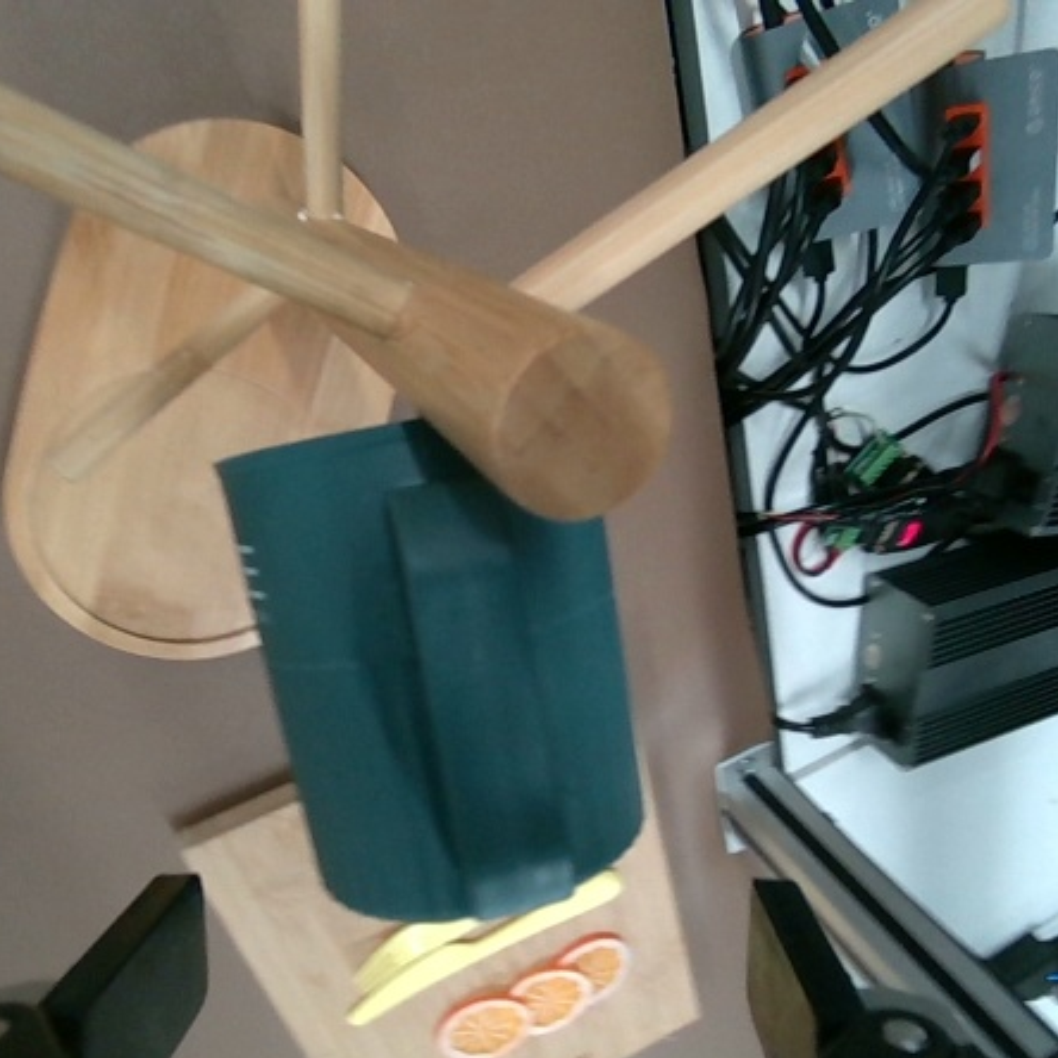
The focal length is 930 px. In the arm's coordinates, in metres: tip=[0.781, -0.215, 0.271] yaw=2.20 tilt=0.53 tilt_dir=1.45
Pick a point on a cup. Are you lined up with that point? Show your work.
Cup: pixel (432, 694)
Where the gripper would land: (255, 482)
Error right in the picture ≈ -0.006 m (as if seen from straight overhead; perspective puts the point's pixel right of the landing spot)
Error up in the picture ≈ 0.056 m (as if seen from straight overhead; perspective puts the point's pixel below the landing spot)
Picture right, in the arm's axes = (cos(yaw), sin(yaw)) = (cos(2.20), sin(2.20)) = (-0.589, 0.808)
Picture up, in the arm's axes = (-sin(yaw), cos(yaw)) = (-0.808, -0.589)
Move = error right · picture right + error up · picture up = -0.006 · (-0.589, 0.808) + 0.056 · (-0.808, -0.589) = (-0.042, -0.038) m
Goal = tip + move = (0.781, -0.215) + (-0.042, -0.038) = (0.739, -0.253) m
Distance to move = √((-0.042)² + (-0.038)²) = 0.057 m
Lined up (within 0.02 m)? 0.057 ≥ 0.02, so no
